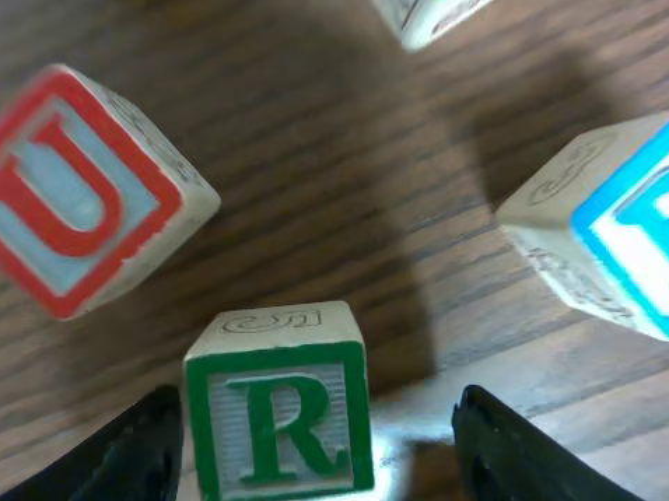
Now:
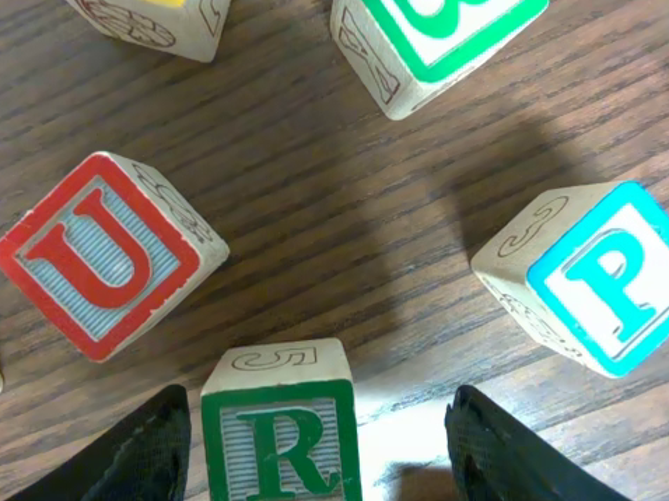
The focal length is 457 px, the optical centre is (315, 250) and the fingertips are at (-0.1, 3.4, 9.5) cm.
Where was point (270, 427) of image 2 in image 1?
[267, 397]
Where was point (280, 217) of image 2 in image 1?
[279, 163]
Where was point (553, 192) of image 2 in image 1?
[595, 131]
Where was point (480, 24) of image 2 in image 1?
out of view
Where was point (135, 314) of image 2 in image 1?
[105, 263]
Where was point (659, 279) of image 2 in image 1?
out of view
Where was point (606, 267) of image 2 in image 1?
[666, 211]
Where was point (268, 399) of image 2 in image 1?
[264, 365]
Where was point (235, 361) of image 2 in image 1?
[227, 324]
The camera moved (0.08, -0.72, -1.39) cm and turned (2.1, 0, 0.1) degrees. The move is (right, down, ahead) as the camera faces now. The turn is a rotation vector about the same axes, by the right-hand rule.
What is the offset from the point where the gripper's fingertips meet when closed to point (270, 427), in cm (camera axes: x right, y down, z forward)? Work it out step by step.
Match in image 1: (267, 397)
Lens distortion: small
Corrected for the turn = (267, 397) rotated by (-2.1, 0, -0.1) degrees = (267, 416)
Disparity in y = 416 - 427 = -11 px
Pixels from centre = 416 - 250 = 166 px
Depth = (focal length * move down - pixels from centre * move ahead) / disparity = (457 * (-0.72) - 166 * (-1.39)) / (-11) = (-329.04 - (-230.74)) / (-11) = -98.3 / (-11) = 8.9 cm
Right of the camera = (x - centre x) * depth / focal length = (270 - 315) * 8.9 / 457 = -0.9 cm
Down from the camera = (y - centre y) * depth / focal length = (427 - 250) * 8.9 / 457 = 3.4 cm
From the fingertips = (right, down, depth) - fingertips = (-0.9, 3.4, 8.9) - (-0.1, 3.4, 9.5) = (-0.8, 0.0, -0.6) cm
Is that point where the fingertips would close? yes
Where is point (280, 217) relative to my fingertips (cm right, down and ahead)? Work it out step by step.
Match in image 1: (279, 163)
Lens distortion: small
Corrected for the turn = (279, 163) rotated by (-2.1, 0, -0.1) degrees = (279, 180)
Disparity in y = 180 - 217 = -37 px
Pixels from centre = 180 - 250 = -70 px
Depth = (focal length * move down - pixels from centre * move ahead) / disparity = (457 * (-0.72) - (-70) * (-1.39)) / (-37) = (-329.04 - 97.3) / (-37) = -426.34 / (-37) = 11.5 cm
Right of the camera = (x - centre x) * depth / focal length = (280 - 315) * 11.5 / 457 = -0.9 cm
Down from the camera = (y - centre y) * depth / focal length = (217 - 250) * 11.5 / 457 = -0.8 cm
From the fingertips = (right, down, depth) - fingertips = (-0.9, -0.8, 11.5) - (-0.1, 3.4, 9.5) = (-0.8, -4.2, 2.0) cm
Is that point where the fingertips would close? no
